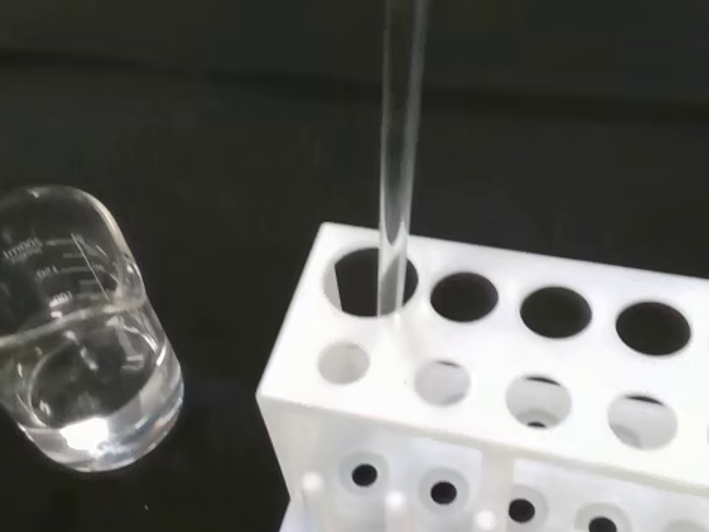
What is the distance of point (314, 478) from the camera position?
10.77 inches

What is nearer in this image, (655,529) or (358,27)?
(655,529)

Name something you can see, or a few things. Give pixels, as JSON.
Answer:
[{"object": "beaker", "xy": [57, 330]}, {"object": "glass rod", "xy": [402, 114]}]

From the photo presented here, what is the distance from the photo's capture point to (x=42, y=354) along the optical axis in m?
0.299

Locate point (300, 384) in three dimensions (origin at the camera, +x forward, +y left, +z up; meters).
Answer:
(0.273, 0.016, -0.036)

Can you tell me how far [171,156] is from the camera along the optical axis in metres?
0.463

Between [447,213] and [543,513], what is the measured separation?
151 millimetres

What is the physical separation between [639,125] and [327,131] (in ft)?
0.496

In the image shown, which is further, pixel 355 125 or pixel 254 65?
pixel 254 65

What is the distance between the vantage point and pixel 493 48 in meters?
0.490

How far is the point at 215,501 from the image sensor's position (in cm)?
34.8

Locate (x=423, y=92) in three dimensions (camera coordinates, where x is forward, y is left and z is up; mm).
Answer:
(475, -35, 89)

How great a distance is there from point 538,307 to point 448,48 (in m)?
0.208

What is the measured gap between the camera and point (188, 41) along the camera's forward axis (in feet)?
1.695

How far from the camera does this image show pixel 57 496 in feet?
1.164

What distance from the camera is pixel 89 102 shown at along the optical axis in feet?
1.617

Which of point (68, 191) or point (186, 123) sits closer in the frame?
point (68, 191)

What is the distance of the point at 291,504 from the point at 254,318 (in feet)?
0.301
